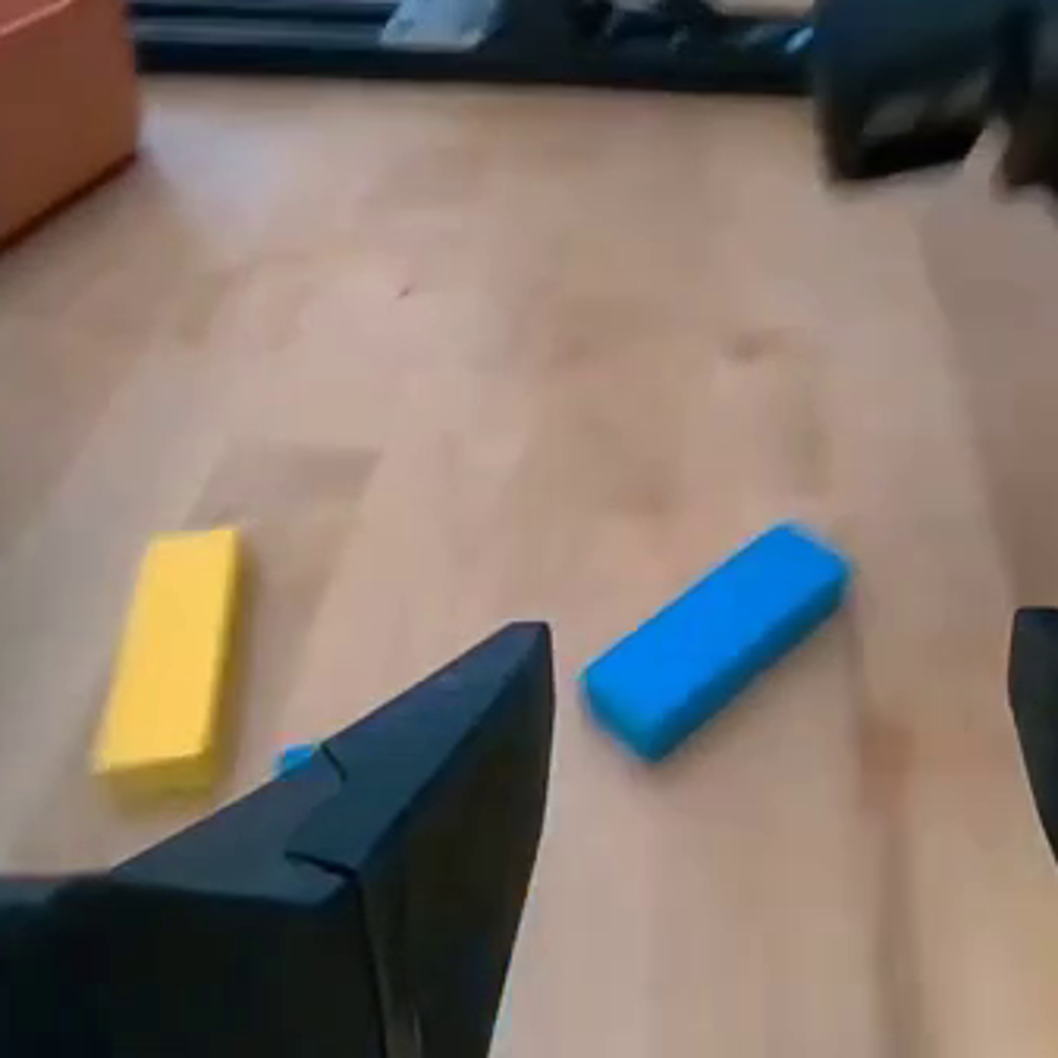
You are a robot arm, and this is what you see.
Which direction must the yellow bar be moved, horizontally, to be centred in the photograph? Answer in JSON. Answer: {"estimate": "right"}
Is the yellow bar narrow enough to fit in a gripper that opens to 1 cm? Answer in JSON. Answer: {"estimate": false}
left or right: which way does the blue block near (720, 635) go to reach the yellow bar? Answer in JSON. Answer: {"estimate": "left"}
Is the blue block near (720, 635) thinner than 1.7 cm in width? Answer in JSON. Answer: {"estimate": false}
